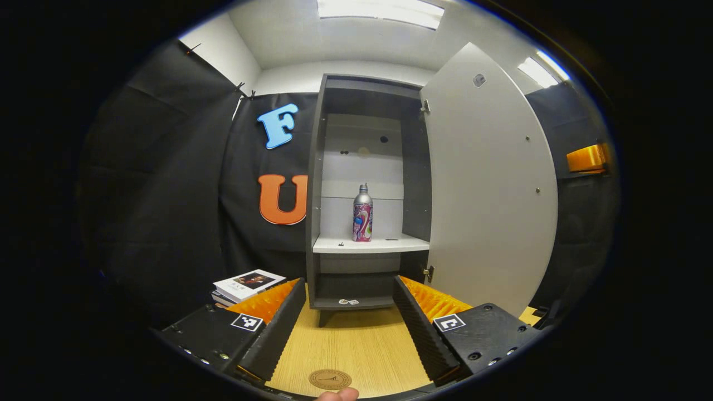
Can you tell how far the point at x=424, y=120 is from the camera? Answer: 49.5 centimetres
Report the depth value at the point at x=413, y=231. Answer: 59.7 centimetres
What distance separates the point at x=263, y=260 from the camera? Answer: 78.6 centimetres
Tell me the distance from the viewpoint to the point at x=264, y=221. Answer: 79.2 centimetres
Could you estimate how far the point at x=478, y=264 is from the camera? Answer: 27.9 centimetres
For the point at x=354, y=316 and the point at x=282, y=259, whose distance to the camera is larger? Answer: the point at x=282, y=259
